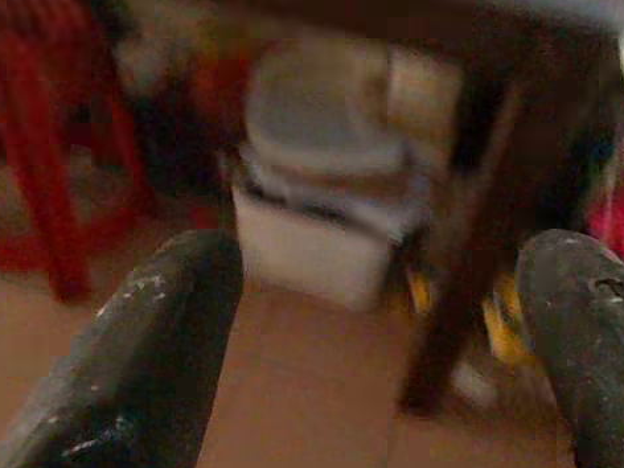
larger camera distance the point at [48, 17] or the point at [516, 134]:
point at [48, 17]
how much farther the point at [540, 111] is than the point at [138, 311] (centimeters):
44.0
measured depth of the point at [249, 218] (centimeters):
98.3
real distance the point at [333, 115] to the point at [249, 218] (centimeters):
25.4
